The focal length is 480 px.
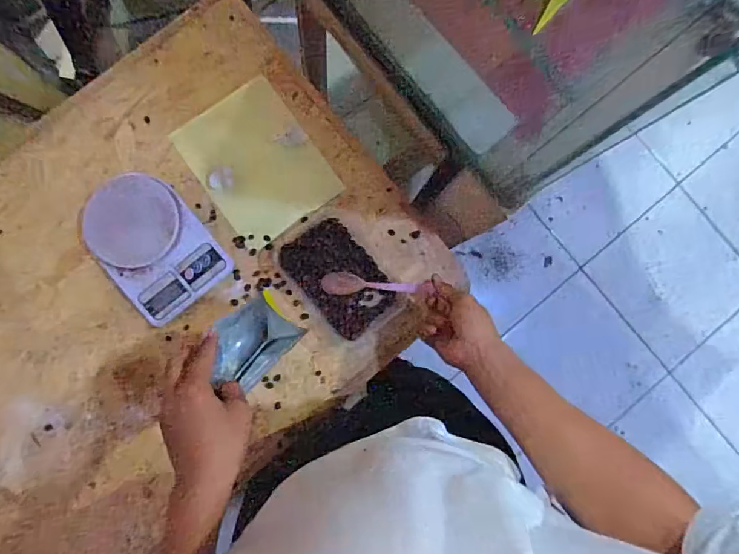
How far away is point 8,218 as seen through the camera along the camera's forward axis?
640mm

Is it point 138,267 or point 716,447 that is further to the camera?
point 716,447

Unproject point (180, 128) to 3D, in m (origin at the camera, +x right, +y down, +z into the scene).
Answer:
(-0.267, -0.209, 0.661)

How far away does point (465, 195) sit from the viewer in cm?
69.6

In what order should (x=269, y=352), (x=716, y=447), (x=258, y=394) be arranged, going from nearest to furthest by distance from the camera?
(x=269, y=352) → (x=258, y=394) → (x=716, y=447)

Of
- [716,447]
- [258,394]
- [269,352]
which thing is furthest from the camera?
[716,447]

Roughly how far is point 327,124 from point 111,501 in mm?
608

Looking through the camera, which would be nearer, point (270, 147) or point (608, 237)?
point (270, 147)

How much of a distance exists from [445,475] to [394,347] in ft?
1.073

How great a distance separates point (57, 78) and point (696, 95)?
6.159 feet

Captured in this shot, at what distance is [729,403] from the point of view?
1.497 metres

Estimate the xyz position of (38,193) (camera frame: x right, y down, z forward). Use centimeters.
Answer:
(-46.6, -11.8, 64.9)

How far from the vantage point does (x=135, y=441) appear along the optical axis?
645 mm

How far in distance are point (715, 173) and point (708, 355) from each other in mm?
560

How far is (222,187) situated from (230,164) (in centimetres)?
3.3

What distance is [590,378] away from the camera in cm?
151.3

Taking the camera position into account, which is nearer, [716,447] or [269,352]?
[269,352]

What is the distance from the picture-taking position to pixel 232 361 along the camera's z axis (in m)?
0.568

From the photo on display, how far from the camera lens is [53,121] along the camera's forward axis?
0.655 metres

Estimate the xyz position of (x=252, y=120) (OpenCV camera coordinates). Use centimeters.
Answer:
(-16.4, -22.0, 66.1)

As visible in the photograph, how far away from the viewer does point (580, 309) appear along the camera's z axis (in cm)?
149.6

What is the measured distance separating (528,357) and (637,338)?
1.019 ft

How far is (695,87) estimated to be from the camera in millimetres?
1478
